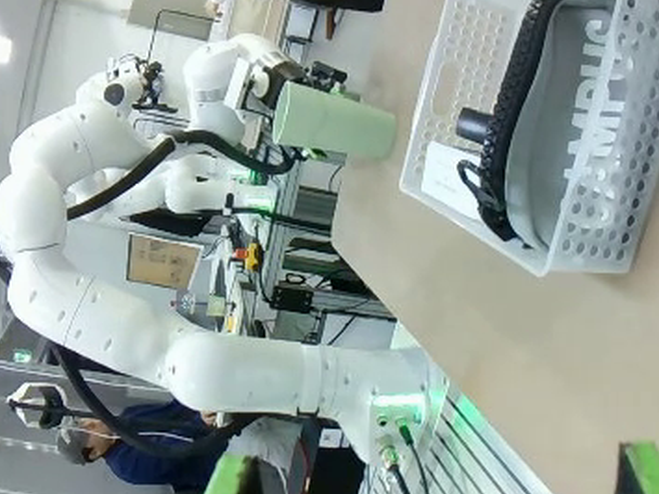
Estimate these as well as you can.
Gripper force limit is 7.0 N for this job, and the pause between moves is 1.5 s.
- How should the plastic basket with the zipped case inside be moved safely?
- Grip it firmly by the rim and keep it level so the case inside doesn't fall out.
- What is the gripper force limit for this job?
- 7.0 N
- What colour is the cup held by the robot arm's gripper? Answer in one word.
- Green
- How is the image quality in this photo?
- The scene is brightly lit but the picture is somewhat soft and low in detail.
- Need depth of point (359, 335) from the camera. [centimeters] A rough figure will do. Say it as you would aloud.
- two hundred ninety centimetres
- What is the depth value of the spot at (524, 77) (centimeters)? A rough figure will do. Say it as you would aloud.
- forty-one centimetres
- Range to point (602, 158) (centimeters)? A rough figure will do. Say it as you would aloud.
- thirty-nine centimetres
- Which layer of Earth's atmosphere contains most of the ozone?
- The stratosphere
